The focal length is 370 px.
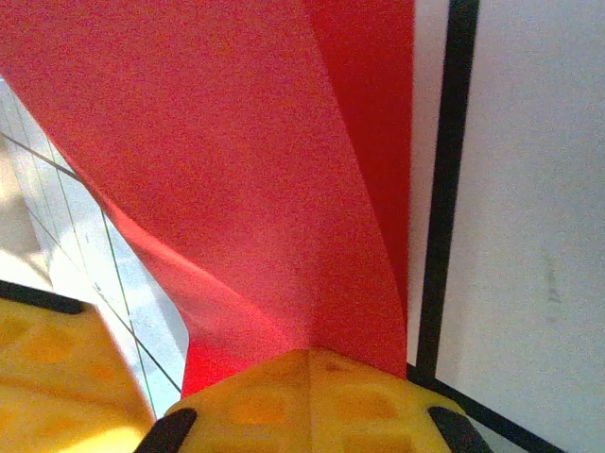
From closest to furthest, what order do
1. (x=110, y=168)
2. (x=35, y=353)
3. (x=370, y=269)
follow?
(x=370, y=269) → (x=35, y=353) → (x=110, y=168)

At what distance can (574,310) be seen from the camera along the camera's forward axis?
0.039m

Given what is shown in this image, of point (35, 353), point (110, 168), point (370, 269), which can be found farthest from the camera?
point (110, 168)

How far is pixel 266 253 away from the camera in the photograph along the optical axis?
80 millimetres

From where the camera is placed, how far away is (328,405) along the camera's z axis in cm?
6.4

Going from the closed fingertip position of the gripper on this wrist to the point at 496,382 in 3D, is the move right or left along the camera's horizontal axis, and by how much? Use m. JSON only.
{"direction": "right", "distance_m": 0.023}

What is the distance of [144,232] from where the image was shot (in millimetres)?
130

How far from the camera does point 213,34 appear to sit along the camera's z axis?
0.216 ft

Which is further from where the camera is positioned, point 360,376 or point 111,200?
point 111,200

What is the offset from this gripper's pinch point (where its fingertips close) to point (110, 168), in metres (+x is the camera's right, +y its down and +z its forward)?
(-0.069, -0.056, 0.036)

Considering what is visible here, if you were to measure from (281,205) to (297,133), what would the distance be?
0.015 m

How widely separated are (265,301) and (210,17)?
0.060 m

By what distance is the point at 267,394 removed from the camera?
0.230ft

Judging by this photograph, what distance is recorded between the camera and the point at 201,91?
75 mm

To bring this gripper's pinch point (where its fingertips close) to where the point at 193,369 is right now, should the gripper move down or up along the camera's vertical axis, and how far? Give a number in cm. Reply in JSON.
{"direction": "down", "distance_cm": 1.9}

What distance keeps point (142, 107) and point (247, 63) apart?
0.045 metres

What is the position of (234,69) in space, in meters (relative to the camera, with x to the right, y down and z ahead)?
(-0.012, -0.028, 0.066)

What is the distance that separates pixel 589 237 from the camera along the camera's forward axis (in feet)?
0.117

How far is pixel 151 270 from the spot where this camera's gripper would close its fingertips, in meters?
0.082

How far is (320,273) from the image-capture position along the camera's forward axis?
0.228 feet

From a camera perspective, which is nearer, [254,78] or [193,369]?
[254,78]

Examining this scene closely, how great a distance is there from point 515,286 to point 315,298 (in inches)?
1.55

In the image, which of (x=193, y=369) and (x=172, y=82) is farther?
(x=193, y=369)

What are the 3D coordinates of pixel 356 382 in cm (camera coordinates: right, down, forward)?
(1.0, 2.9, 7.1)

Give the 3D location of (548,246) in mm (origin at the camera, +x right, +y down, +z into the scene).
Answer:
(26, 2, 39)

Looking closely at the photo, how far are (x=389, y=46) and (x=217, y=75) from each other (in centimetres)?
3.7

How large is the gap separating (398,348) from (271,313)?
0.114 ft
